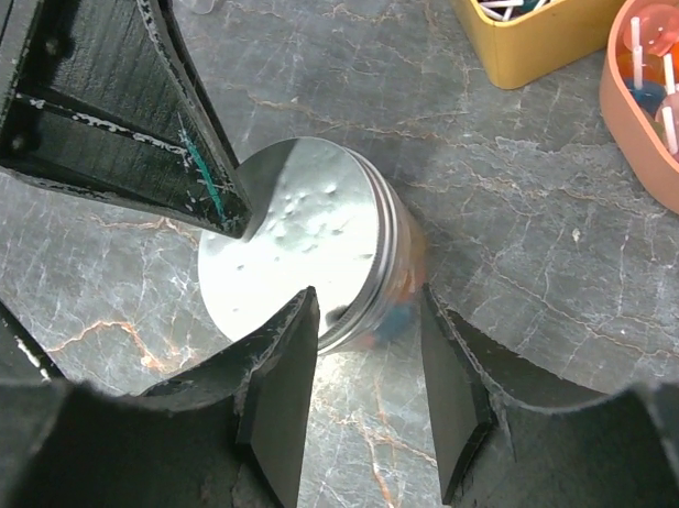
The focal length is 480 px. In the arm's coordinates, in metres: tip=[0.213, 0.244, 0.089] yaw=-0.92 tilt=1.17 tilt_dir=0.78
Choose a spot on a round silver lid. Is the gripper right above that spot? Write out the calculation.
Round silver lid: pixel (311, 246)
Spot straight below the gripper: (385, 307)
Offset right in the picture ~ -0.024 m
Offset up in the picture ~ 0.021 m
Picture right, in the arm's axes = (cos(yaw), sin(yaw)) = (cos(-0.92), sin(-0.92)) = (0.606, -0.796)
Picture up, in the arm's axes = (-sin(yaw), cos(yaw)) = (0.796, 0.606)
Move = offset right * picture right + offset up * picture up = -0.024 * (0.606, -0.796) + 0.021 * (0.796, 0.606) = (0.002, 0.032) m
Target = tip + move = (0.213, 0.244) + (0.002, 0.032) = (0.215, 0.276) m
Distance to move = sqrt(0.002**2 + 0.032**2) = 0.032 m
Lined up (within 0.02 m)? 0.032 >= 0.02, so no
